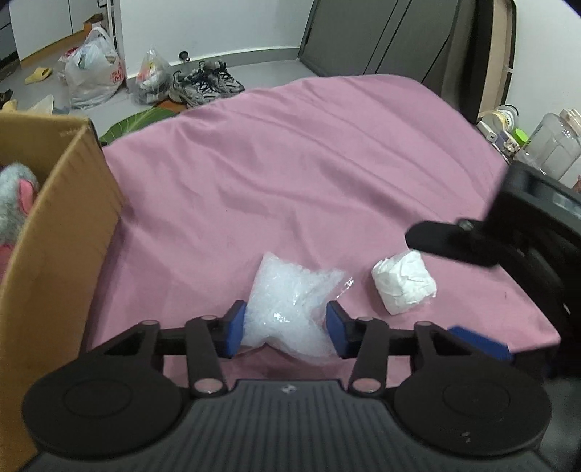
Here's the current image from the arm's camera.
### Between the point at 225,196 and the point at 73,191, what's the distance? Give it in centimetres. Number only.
11.3

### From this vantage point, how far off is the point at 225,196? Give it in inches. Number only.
7.8

